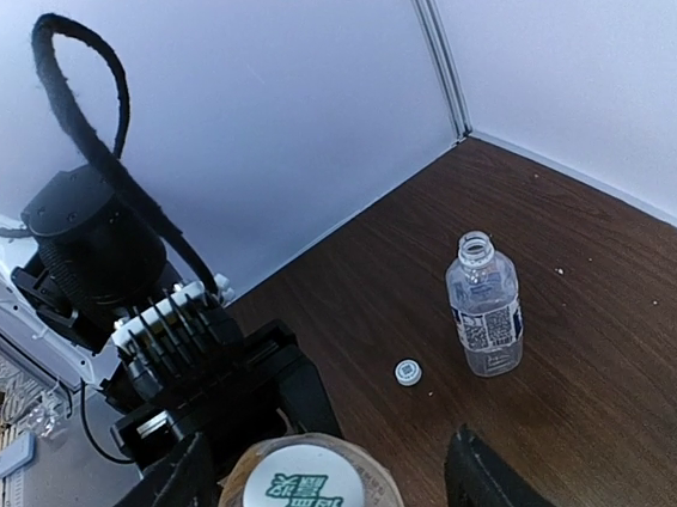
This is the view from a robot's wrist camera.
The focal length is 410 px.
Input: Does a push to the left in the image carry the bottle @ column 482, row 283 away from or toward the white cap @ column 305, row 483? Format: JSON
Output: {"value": "toward"}
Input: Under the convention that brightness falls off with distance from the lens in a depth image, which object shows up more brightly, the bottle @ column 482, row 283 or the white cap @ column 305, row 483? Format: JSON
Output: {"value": "the white cap"}
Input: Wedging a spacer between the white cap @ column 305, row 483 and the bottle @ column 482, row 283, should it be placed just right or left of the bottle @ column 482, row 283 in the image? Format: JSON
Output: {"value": "left"}
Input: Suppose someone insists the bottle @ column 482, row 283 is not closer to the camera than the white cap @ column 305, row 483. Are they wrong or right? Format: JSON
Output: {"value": "right"}
